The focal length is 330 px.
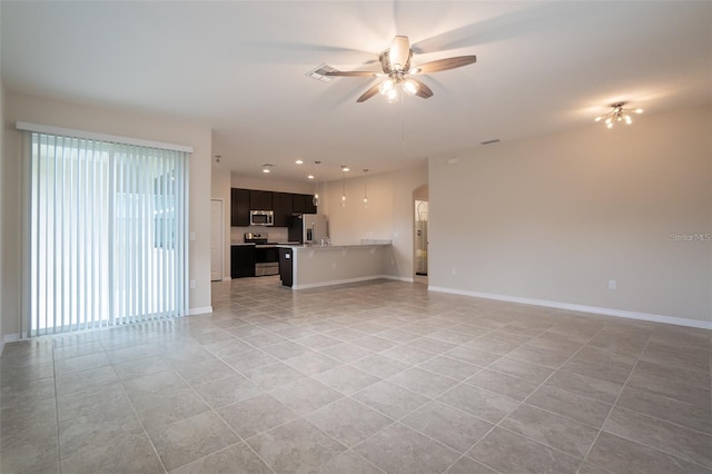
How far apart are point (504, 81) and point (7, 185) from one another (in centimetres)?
541

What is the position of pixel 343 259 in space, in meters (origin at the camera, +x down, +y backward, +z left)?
(0.55, -7.89, 0.31)

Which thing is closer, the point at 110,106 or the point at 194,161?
the point at 110,106

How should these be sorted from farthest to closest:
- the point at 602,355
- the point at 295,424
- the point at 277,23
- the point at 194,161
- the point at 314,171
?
the point at 314,171 → the point at 194,161 → the point at 602,355 → the point at 277,23 → the point at 295,424

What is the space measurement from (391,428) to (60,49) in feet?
13.0

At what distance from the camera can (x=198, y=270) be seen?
15.8 ft

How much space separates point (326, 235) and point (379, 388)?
798 centimetres

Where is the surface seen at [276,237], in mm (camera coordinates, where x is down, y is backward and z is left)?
(17, -9914, 2410)

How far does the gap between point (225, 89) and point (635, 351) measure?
5.06 metres

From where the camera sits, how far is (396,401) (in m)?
2.32

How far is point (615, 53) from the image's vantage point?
9.55 feet

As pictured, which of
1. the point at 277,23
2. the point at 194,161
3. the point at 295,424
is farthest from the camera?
the point at 194,161

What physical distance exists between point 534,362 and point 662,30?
2911 mm

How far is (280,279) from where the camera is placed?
778 cm

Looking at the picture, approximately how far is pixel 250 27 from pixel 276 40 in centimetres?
23

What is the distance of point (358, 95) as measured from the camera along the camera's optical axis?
3.78 metres

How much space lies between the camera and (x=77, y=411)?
2.17m

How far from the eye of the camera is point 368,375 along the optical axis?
2730mm

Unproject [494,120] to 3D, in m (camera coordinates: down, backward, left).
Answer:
(-1.64, -4.62, -1.96)

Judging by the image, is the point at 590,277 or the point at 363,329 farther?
the point at 590,277

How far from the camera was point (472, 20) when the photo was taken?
8.00ft

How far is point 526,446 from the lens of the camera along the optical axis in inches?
71.6

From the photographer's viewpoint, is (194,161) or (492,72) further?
(194,161)
